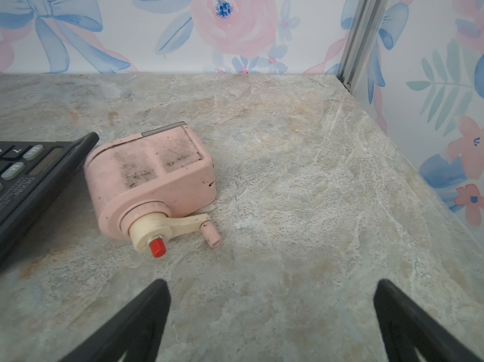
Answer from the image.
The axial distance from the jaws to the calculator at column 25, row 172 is 100 millimeters.
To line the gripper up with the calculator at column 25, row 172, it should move 214 millimeters to the left and 2 millimeters up.
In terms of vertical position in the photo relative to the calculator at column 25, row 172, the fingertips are further down.
